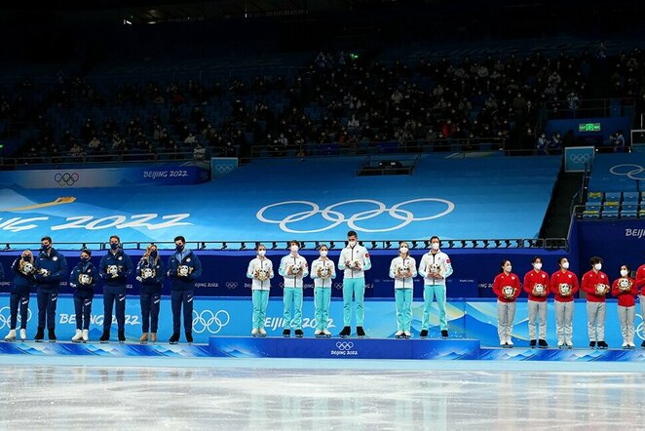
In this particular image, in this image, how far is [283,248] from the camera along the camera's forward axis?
2658 cm

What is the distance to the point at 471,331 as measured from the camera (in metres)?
19.7

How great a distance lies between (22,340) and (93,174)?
1550 cm

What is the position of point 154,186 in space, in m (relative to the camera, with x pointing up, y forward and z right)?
(1.06, 34.66, -6.20)

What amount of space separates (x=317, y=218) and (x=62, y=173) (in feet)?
37.9

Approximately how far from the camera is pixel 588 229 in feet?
86.1

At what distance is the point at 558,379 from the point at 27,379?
26.1ft

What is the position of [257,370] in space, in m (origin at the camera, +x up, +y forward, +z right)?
(-2.62, 15.93, -1.10)

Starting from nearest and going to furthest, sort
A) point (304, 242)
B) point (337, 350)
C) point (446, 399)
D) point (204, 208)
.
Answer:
point (446, 399) < point (337, 350) < point (304, 242) < point (204, 208)

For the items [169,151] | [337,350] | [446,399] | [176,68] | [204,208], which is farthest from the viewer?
[176,68]

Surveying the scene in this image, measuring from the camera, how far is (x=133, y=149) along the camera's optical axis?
3812 cm

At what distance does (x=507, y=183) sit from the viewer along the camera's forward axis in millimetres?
30359

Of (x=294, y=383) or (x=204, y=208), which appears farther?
(x=204, y=208)

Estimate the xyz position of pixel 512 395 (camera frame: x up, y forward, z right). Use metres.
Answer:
(-2.27, 11.88, 2.41)

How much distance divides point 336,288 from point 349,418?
50.4 feet

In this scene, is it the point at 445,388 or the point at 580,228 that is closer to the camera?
the point at 445,388

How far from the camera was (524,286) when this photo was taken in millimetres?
19203

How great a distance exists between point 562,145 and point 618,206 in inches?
278

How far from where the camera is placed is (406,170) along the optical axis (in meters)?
32.9

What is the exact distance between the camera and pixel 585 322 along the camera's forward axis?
19328 millimetres

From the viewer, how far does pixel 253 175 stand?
113 ft

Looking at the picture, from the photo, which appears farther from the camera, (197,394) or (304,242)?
(304,242)

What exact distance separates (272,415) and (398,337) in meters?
9.02
